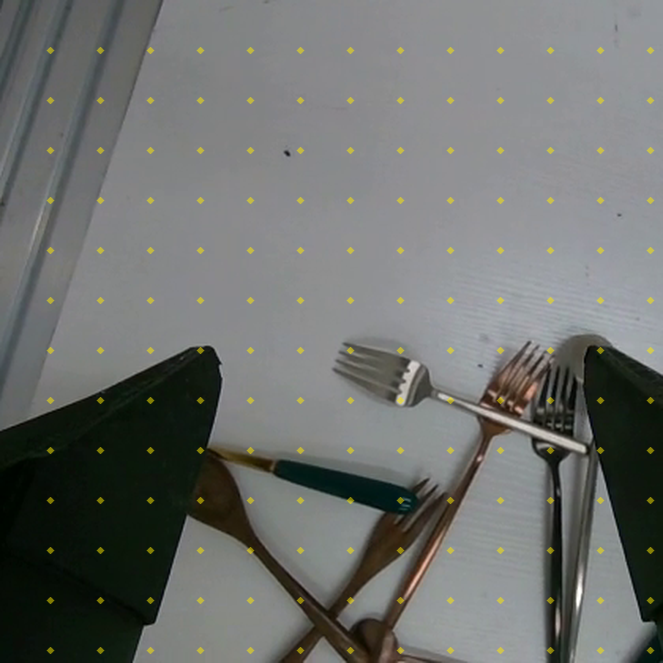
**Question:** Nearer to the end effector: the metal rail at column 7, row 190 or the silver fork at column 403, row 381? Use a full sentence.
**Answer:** Of the silver fork at column 403, row 381 and the metal rail at column 7, row 190, the fingers are closer to the silver fork.

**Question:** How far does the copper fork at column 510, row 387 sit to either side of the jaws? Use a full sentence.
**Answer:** Lining my fingers up with the copper fork at column 510, row 387 takes a sideways move of 6.2 cm to the right.

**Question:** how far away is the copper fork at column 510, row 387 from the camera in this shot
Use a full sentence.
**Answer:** Along the camera's viewing axis, the copper fork at column 510, row 387 is 38.4 cm out.

